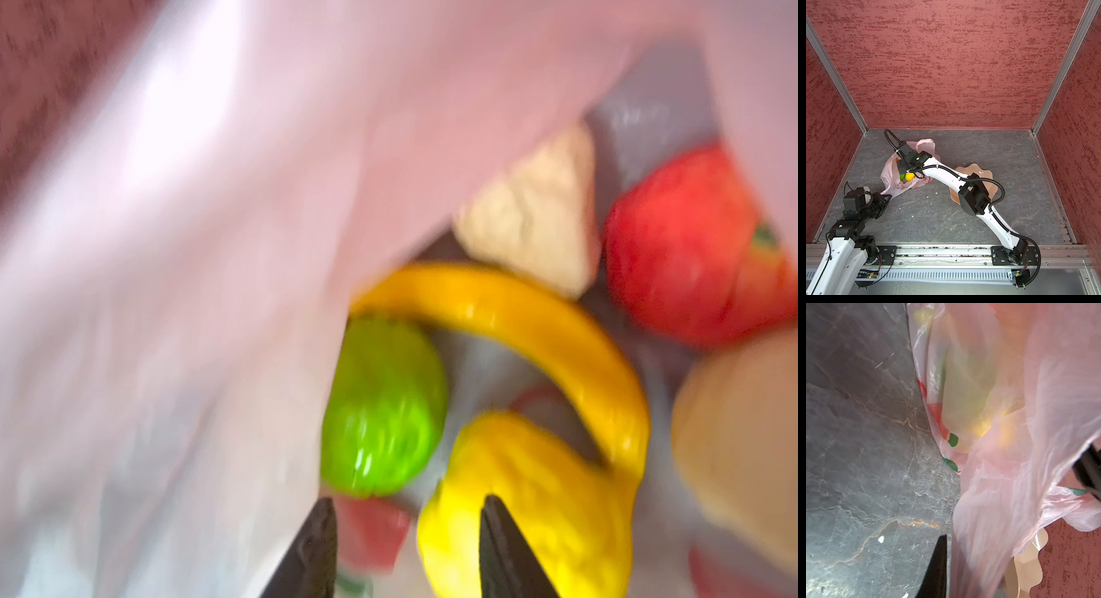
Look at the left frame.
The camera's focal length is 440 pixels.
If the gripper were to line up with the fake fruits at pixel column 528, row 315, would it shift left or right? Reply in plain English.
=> Right, as far as I can tell.
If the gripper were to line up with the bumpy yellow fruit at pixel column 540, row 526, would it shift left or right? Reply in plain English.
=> Right, as far as I can tell.
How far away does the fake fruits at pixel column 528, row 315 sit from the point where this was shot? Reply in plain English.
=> The depth is 178 mm.
